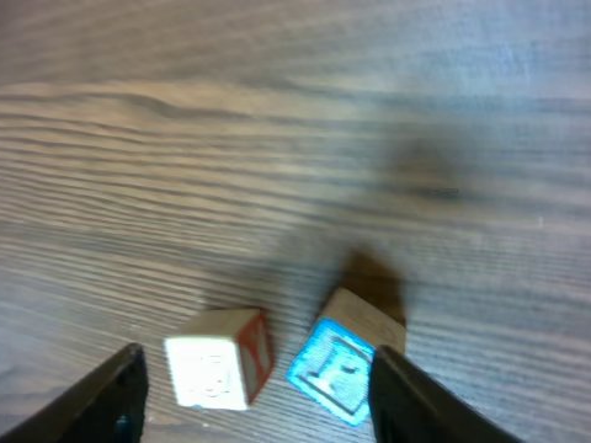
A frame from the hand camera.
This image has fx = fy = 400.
Let me know the depth of the spot at (280,68). Use a full sentence.
Along the camera's viewing axis, the spot at (280,68) is 0.152m out.
Could you tell me how far apart the spot at (392,140) and the spot at (516,393) really are? Use a full sentence.
The distance of the spot at (392,140) from the spot at (516,393) is about 0.099m.
Less than 0.26m from the camera: is that where the spot at (516,393) is?
yes
